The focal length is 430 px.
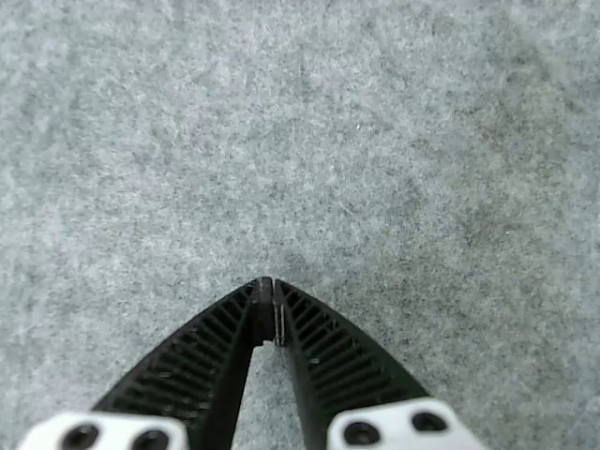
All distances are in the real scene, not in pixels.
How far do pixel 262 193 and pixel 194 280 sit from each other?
1.73 inches

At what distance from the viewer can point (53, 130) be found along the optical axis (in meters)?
0.179

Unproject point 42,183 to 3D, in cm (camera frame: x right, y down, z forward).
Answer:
(-10.2, -1.5, 17.7)

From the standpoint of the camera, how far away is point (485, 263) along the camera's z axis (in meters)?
0.161

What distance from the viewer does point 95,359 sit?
0.552 feet

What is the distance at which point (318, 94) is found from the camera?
0.173 metres

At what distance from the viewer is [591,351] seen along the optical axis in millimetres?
155

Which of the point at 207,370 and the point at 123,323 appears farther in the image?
the point at 123,323

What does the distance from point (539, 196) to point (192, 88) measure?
0.470ft

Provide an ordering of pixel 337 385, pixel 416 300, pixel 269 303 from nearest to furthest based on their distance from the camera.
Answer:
pixel 337 385 < pixel 269 303 < pixel 416 300

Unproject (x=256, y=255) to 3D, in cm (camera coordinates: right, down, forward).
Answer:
(-1.3, 1.4, 16.8)

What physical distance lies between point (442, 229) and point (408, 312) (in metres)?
0.034

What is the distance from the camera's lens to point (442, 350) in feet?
0.522

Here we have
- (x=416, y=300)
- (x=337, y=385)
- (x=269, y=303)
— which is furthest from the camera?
(x=416, y=300)

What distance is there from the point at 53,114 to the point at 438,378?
0.186 metres

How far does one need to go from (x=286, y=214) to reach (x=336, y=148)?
33 mm

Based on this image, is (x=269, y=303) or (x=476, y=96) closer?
(x=269, y=303)

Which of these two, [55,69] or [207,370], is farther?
[55,69]

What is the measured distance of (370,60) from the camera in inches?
6.79

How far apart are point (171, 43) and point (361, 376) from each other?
15.4 cm

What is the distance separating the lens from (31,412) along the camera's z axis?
0.549ft

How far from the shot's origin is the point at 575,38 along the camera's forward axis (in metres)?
0.168

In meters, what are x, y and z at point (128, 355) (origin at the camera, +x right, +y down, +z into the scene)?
(-0.063, 0.053, 0.168)
